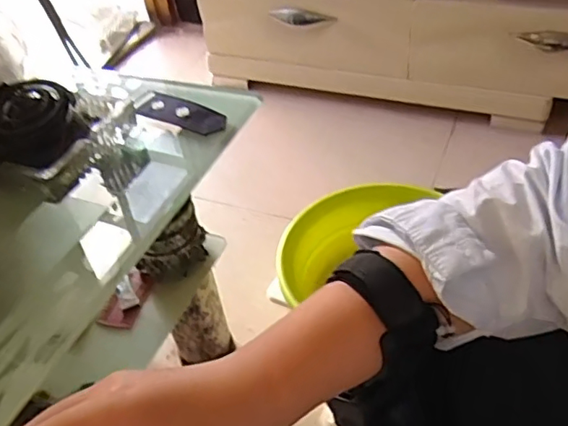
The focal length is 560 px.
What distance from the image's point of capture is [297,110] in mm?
1266

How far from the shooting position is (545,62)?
3.597 ft

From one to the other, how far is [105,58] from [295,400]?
158.1 cm

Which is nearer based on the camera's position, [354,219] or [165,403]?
[165,403]

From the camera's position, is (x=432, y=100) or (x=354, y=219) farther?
(x=432, y=100)

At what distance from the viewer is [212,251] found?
779 mm

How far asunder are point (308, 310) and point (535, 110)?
3.413 feet

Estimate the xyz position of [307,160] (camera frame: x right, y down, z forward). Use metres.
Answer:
(0.052, -0.115, 1.238)

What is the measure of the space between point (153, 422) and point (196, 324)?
0.569 metres

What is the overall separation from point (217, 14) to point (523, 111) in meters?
0.732

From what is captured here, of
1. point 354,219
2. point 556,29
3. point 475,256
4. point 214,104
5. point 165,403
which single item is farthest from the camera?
point 556,29

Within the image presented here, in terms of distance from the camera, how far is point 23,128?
55.7cm

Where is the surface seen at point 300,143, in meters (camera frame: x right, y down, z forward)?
(0.036, -0.154, 1.236)

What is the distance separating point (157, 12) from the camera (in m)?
1.700

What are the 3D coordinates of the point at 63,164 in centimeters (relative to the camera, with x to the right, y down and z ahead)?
(-21.7, -4.7, 55.7)

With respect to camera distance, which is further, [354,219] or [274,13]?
[274,13]

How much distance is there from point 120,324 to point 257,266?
41.4 cm

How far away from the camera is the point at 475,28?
1.118 metres

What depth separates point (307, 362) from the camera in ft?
0.928

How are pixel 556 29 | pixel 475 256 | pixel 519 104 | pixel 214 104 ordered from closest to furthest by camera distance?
1. pixel 475 256
2. pixel 214 104
3. pixel 556 29
4. pixel 519 104

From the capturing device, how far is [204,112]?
2.137 feet

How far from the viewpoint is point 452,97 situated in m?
1.214

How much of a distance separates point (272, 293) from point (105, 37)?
1.075 meters
